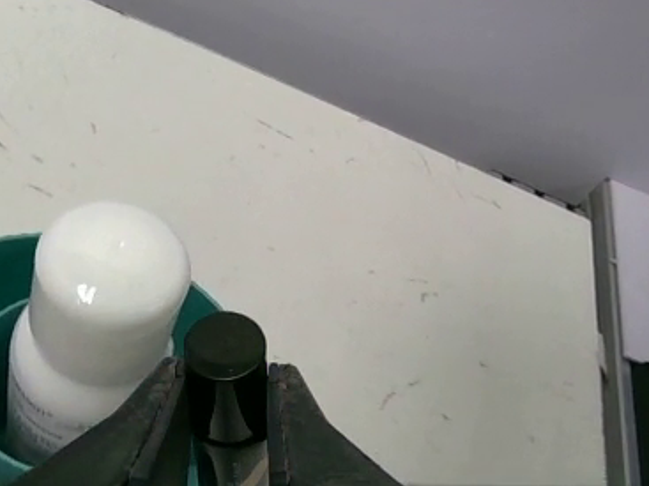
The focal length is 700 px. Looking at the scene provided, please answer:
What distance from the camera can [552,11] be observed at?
52.0cm

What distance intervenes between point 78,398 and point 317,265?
0.888 ft

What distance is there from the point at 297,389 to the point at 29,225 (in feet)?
0.967

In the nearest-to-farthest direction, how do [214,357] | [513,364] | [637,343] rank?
1. [214,357]
2. [513,364]
3. [637,343]

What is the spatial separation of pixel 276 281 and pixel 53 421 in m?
0.243

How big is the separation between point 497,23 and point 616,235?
0.611 feet

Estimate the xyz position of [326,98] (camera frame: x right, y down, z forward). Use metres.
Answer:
(0.000, -0.119, 0.588)

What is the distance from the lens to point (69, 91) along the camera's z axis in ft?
1.456

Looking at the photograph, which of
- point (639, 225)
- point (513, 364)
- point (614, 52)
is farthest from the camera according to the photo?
point (639, 225)

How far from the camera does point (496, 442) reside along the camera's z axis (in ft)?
1.304

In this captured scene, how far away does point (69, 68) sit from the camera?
457 millimetres

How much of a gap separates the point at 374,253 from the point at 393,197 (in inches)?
2.33

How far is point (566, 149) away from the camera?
0.595 metres

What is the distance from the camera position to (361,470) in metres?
0.086

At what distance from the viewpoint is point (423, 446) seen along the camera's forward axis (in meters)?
0.377

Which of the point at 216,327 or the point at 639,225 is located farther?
the point at 639,225

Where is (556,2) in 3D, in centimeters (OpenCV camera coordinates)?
(16.1, -16.7, 51.6)

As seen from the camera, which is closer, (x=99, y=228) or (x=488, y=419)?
(x=99, y=228)

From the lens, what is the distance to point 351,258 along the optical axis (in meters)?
0.444

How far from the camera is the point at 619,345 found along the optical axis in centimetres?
48.5

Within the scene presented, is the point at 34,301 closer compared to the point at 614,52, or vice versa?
the point at 34,301

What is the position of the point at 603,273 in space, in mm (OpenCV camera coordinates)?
(208, 24, 540)

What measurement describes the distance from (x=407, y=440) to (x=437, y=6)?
32.0cm
